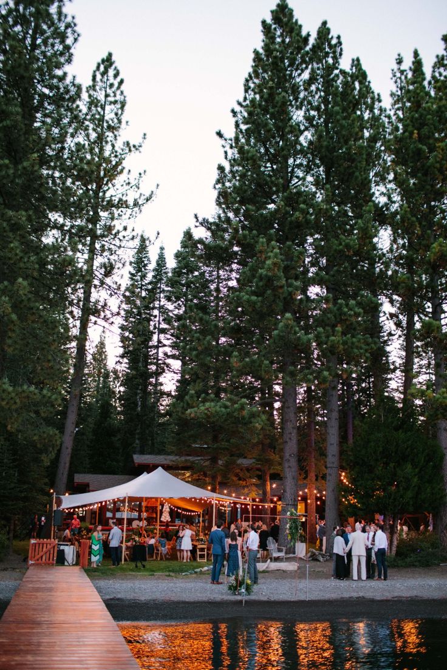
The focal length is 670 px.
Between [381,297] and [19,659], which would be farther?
[381,297]

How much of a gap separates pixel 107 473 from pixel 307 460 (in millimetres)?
17726

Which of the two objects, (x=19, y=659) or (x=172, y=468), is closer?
(x=19, y=659)

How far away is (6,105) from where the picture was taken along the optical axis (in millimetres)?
18875

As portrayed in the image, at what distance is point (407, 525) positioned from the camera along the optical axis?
36.0 metres

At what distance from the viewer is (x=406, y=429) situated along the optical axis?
23.5 meters

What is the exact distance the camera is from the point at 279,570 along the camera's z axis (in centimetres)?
2144

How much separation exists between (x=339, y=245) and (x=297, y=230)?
2.09m

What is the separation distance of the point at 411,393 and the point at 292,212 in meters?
8.10

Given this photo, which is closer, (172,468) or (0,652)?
(0,652)

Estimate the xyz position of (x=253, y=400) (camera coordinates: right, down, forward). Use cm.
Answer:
(170, 370, 3797)

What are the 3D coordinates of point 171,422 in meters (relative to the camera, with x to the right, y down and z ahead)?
(-2.97, 5.02, 38.34)

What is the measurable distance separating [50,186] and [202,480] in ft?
62.3

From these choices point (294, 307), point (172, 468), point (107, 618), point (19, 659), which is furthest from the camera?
point (172, 468)

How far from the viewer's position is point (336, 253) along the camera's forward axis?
23250 mm

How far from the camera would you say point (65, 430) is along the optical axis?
25.8 metres

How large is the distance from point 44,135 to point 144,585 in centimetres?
1300

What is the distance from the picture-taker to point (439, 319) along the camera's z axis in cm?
2300

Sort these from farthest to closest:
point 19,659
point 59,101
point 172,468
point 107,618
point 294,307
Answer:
point 172,468
point 294,307
point 59,101
point 107,618
point 19,659

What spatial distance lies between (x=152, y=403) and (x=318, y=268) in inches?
1232

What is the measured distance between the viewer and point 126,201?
26.6 m

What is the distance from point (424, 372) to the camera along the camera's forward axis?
41.0 meters

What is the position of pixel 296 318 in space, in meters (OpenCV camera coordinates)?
(2.74, -0.61, 25.33)
